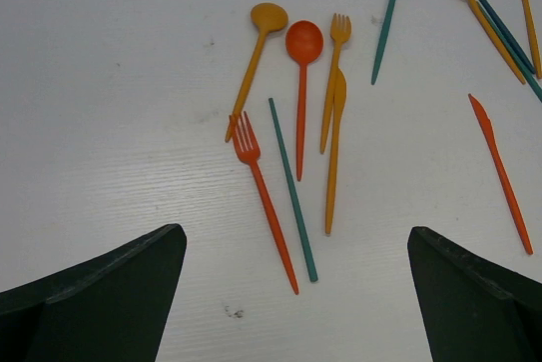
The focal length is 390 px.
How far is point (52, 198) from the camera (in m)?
0.33
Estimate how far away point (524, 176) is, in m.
0.42
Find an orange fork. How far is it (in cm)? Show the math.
Position in the image: (247, 147)
Endpoints: (236, 119), (299, 290)
Size in pixels = sqrt((299 - 236)^2 + (290 - 119)^2) = 182 px
True size: about 17.3 cm
Distance = focal length * true size / size in pixels = 390 * 17.3 / 182 = 37.1 cm
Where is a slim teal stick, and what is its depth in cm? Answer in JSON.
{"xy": [310, 267], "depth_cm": 35.2}
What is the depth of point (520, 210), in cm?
41.1
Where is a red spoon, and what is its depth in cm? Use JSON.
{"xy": [304, 37], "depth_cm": 40.9}
